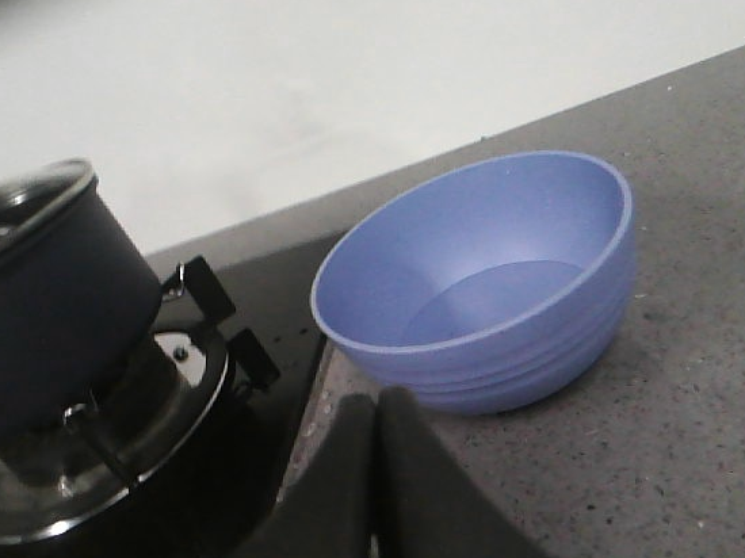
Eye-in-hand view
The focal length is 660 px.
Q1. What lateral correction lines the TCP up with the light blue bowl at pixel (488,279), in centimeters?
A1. right by 6.1

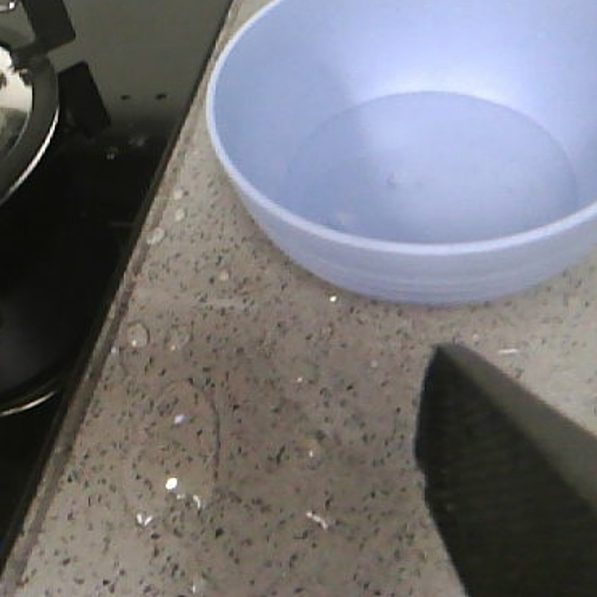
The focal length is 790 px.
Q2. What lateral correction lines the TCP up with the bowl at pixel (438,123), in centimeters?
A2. right by 10.1

